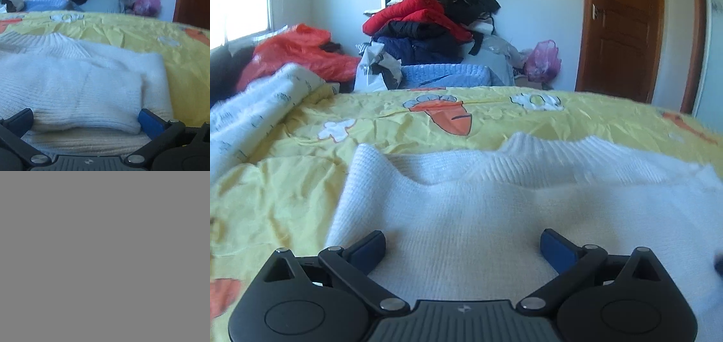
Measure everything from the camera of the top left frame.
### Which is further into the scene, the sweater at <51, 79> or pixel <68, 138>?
the sweater at <51, 79>

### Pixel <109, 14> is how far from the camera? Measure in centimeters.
about 49.4 cm

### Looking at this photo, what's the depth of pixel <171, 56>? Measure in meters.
about 0.288 m

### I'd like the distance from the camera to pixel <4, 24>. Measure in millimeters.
about 365 mm

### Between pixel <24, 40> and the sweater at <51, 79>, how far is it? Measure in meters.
about 0.164 m

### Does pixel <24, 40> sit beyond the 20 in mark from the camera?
no

